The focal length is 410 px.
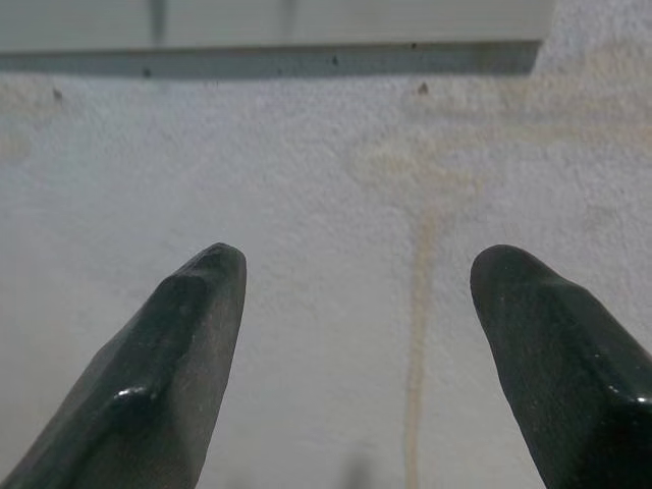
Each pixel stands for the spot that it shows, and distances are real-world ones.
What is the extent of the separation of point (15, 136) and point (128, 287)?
0.10 meters

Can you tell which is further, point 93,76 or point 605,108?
point 93,76

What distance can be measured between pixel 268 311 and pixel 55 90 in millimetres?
146

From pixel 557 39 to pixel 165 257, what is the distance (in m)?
0.20

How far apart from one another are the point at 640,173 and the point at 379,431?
0.19m

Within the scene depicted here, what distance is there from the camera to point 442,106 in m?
0.15

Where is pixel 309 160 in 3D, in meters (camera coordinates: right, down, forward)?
(-0.006, -0.033, 0.170)

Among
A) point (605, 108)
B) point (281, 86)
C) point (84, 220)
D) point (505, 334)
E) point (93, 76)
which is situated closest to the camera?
point (505, 334)

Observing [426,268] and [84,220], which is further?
[84,220]

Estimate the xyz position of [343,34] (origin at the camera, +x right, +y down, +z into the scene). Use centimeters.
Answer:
(0.7, -7.2, 14.2)

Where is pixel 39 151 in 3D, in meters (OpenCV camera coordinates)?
(-0.147, -0.046, 0.210)

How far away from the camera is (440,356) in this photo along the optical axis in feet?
0.66

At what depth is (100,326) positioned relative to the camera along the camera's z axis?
27.0 centimetres

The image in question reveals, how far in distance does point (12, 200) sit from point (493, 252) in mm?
259

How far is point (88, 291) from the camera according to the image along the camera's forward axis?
0.838ft

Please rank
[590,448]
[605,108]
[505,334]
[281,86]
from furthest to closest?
[281,86] > [605,108] > [505,334] > [590,448]

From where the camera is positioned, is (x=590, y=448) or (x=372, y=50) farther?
(x=372, y=50)

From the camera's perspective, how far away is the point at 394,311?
19.6 centimetres

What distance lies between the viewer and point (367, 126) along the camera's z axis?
15.7 centimetres

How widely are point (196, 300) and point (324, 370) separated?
173mm

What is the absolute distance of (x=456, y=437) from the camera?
0.736 feet

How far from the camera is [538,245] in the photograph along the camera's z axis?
0.526ft

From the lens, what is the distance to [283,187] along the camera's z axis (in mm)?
180
